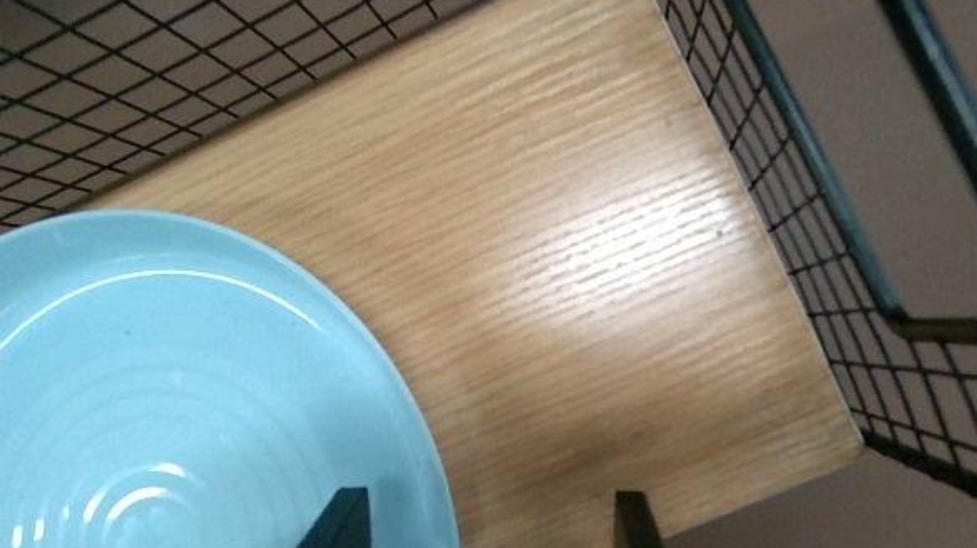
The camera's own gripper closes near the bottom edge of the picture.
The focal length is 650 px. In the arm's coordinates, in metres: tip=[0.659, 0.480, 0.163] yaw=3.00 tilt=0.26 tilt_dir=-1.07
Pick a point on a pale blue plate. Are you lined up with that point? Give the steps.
Pale blue plate: at (194, 391)
Spot straight below the gripper: (502, 518)
Gap right in the image ≈ -0.085 m
Gap up in the image ≈ 0.034 m
Image right, in the arm's axes = (cos(yaw), sin(yaw)) = (cos(3.00), sin(3.00)) = (-0.990, 0.141)
Image up, in the arm's axes = (-sin(yaw), cos(yaw)) = (-0.141, -0.990)
Move = gap right × image right + gap up × image up = -0.085 × (-0.990, 0.141) + 0.034 × (-0.141, -0.990) = (0.079, -0.046) m
Target = tip + move = (0.659, 0.480) + (0.079, -0.046) = (0.738, 0.434) m
Length of the move = √(0.079² + (-0.046)²) = 0.091 m
Lined up (within 0.02 m)? 0.091 ≥ 0.02, so no
